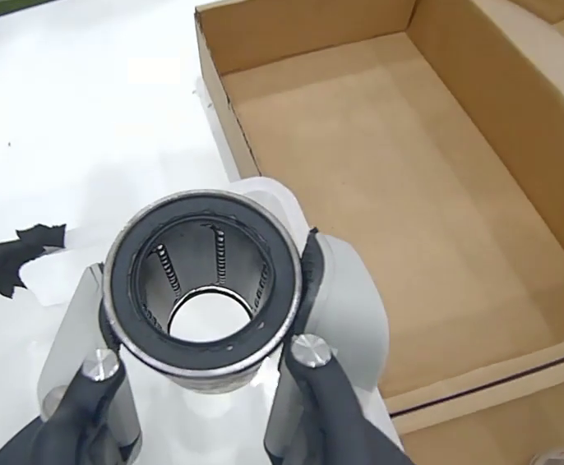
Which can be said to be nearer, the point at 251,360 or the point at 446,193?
the point at 251,360

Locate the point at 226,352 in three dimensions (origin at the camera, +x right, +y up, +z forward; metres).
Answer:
(-0.014, -0.030, 0.094)

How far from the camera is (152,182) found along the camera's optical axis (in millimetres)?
318

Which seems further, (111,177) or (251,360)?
(111,177)

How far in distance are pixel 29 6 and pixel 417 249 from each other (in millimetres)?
797

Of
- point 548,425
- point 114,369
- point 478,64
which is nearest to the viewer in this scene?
point 114,369

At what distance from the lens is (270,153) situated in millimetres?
334

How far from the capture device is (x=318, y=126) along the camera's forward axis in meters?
0.350

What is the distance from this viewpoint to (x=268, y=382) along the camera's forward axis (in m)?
0.249

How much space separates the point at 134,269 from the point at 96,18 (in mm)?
433

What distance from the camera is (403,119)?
0.358 metres

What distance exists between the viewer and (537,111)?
0.306 m

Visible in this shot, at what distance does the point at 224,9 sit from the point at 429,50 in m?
0.194

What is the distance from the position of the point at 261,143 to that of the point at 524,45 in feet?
0.686

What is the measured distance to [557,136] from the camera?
0.968ft

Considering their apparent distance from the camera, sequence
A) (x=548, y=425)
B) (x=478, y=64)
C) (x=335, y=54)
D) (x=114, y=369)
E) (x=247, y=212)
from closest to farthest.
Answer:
(x=114, y=369), (x=247, y=212), (x=548, y=425), (x=478, y=64), (x=335, y=54)

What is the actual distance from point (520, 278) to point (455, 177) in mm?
90

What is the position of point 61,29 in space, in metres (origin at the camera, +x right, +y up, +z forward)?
(-0.240, 0.223, 0.407)

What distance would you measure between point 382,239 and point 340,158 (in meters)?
0.078

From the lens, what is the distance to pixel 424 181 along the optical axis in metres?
0.328

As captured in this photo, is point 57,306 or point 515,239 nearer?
point 57,306

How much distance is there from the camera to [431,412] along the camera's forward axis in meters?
0.185

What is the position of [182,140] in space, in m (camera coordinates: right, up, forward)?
(-0.088, 0.081, 0.341)
